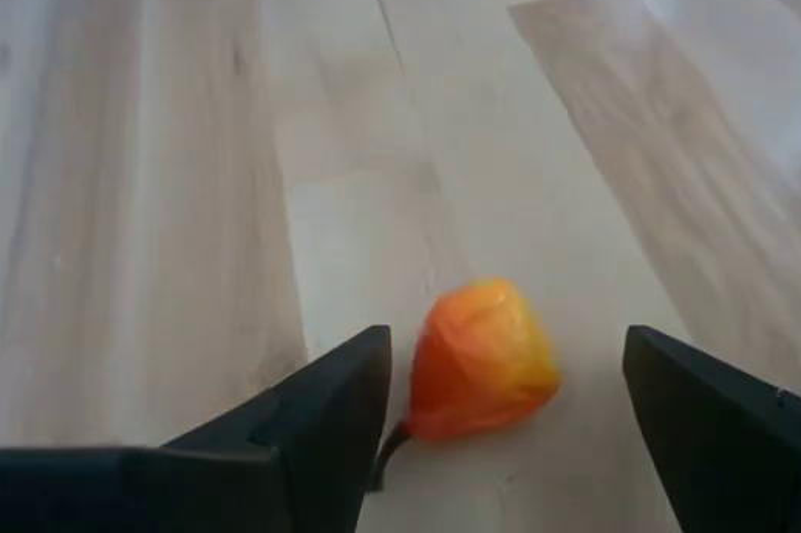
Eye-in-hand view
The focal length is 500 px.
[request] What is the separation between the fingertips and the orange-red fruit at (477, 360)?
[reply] 0.7 inches.
